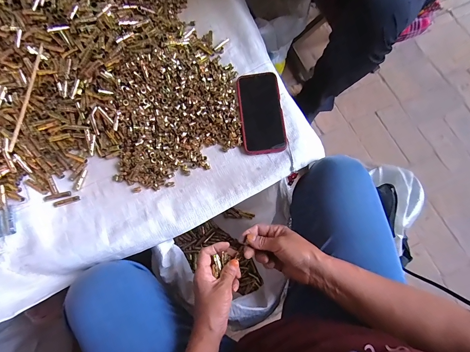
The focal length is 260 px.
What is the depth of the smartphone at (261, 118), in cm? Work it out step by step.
Edge pixels: (255, 73), (267, 154)
Physical span across the view: about 15.6 cm
Span in the image = sqrt((267 - 255)^2 + (154 - 73)^2) = 82 px
Distance = focal length * physical span / span in the image = 260 * 15.6 / 82 = 49.5 cm
